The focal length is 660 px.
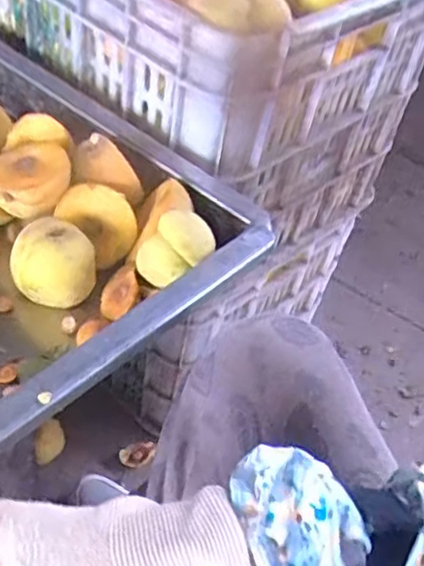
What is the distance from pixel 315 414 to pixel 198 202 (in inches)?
8.85

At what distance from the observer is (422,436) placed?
0.992m

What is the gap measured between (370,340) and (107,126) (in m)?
0.670

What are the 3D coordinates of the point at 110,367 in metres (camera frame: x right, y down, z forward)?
(-0.063, 0.053, 0.400)

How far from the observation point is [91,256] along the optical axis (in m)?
0.483

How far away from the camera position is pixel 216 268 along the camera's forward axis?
0.469 metres

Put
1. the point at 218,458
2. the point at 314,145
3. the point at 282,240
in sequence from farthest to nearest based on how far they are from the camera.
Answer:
1. the point at 282,240
2. the point at 314,145
3. the point at 218,458

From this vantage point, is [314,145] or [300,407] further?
[314,145]

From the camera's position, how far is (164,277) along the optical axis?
1.613 feet

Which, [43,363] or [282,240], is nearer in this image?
[43,363]

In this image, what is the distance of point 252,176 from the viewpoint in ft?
2.062

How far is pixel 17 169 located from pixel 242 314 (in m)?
0.398

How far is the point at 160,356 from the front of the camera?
792 millimetres

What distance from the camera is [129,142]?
1.870 ft

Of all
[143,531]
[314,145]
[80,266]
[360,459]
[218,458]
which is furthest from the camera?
[314,145]

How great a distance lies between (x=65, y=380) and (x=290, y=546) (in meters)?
0.194

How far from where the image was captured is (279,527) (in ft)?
0.770

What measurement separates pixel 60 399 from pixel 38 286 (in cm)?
12.8

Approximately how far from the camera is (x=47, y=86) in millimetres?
615

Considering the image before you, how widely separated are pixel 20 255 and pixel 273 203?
300 millimetres

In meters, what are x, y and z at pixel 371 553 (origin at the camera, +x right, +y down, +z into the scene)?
(0.062, 0.104, 0.242)

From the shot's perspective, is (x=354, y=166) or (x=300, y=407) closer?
(x=300, y=407)

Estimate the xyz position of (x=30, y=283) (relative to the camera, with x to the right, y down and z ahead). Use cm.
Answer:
(-13.3, 0.2, 48.1)
